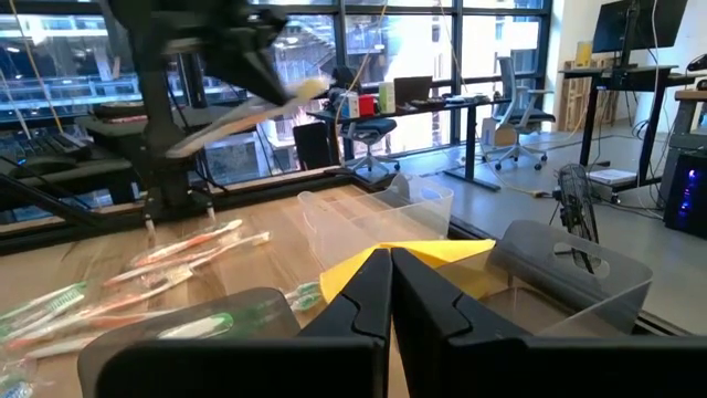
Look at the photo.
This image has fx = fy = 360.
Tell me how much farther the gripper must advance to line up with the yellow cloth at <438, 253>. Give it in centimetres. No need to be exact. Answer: approximately 28 cm
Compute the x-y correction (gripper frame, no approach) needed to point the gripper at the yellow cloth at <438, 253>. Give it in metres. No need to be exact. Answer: 0.08 m to the right; 0.15 m down
